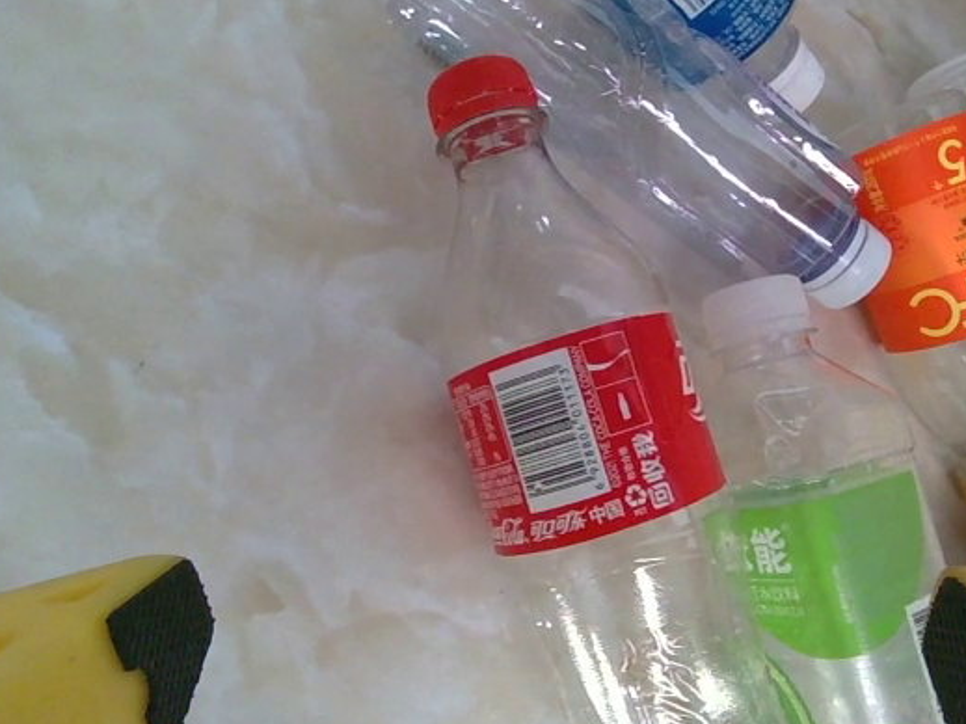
If a depth map placed the orange NFC bottle seen at (944, 242) at the distance where the red-labelled bottle seen at (581, 440) really is, would the mapped distance for the orange NFC bottle seen at (944, 242) be too low or too high?

Too low.

To get the red-labelled bottle seen at (581, 440) sliding away from the orange NFC bottle seen at (944, 242), which side of it do I hit, left or right, camera view?

Right.

Taking image rows numbered from the top, is the row of the orange NFC bottle seen at (944, 242) minus the row of the red-labelled bottle seen at (581, 440) negative or positive?

Negative.

